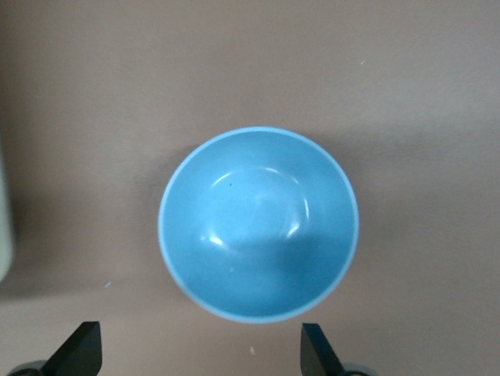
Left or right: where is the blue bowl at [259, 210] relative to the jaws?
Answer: Right.
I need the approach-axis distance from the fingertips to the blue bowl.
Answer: 0.116 m.
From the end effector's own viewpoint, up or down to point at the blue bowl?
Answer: Up.
